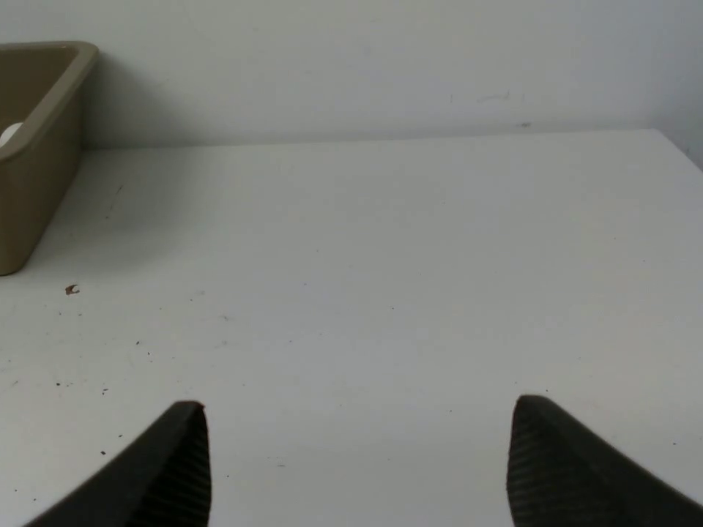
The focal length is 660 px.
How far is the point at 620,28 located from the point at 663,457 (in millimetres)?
384

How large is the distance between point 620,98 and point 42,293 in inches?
19.31

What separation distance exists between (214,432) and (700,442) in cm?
22.7

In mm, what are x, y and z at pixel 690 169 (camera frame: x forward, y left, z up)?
(542, -271, 75)

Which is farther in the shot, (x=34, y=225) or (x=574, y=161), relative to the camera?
(x=574, y=161)

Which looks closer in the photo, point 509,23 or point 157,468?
point 157,468

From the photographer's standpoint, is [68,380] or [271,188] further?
[271,188]

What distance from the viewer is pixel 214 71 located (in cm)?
55.3

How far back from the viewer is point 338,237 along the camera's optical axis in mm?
458

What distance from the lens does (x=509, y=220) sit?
47.5 cm

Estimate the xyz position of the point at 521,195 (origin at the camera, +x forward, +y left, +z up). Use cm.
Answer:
(50.6, -12.8, 5.2)

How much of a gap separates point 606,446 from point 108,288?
36.5 cm

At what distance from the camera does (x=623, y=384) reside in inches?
13.47

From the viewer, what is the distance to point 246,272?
0.423 m

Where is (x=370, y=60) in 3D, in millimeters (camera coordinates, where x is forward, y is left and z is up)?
(556, -15, 169)

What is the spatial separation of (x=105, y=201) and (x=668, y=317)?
1.284ft

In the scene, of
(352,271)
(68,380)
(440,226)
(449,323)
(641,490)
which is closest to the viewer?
(641,490)

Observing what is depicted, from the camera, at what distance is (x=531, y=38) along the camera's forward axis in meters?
0.555

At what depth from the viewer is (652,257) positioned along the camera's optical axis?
437 mm

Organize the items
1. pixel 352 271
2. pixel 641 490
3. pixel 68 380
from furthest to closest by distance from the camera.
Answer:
pixel 352 271, pixel 68 380, pixel 641 490

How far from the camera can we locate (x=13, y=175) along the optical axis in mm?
382

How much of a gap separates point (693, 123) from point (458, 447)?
0.449 m

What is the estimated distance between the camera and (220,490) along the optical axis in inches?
11.34
